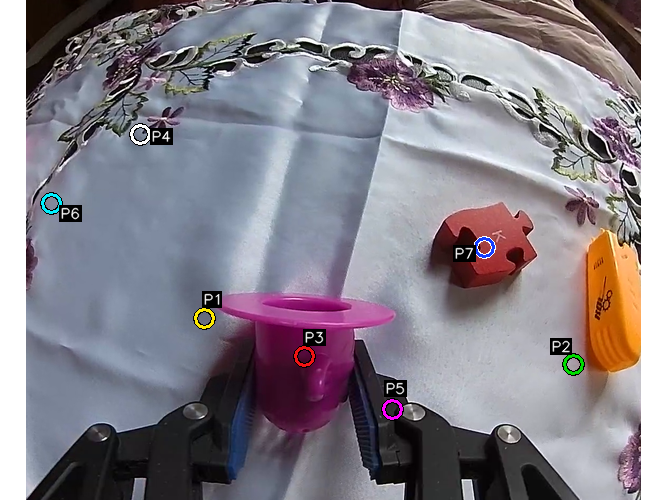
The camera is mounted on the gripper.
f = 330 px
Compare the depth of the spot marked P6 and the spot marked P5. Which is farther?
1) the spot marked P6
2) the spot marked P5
1) the spot marked P6
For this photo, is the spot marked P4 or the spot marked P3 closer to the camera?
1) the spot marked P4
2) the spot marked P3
2) the spot marked P3
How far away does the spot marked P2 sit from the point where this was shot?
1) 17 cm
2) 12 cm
2) 12 cm
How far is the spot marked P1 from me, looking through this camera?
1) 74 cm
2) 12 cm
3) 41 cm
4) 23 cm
2) 12 cm
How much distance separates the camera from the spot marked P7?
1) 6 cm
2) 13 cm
2) 13 cm
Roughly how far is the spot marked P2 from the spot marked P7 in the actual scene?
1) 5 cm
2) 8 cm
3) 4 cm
2) 8 cm
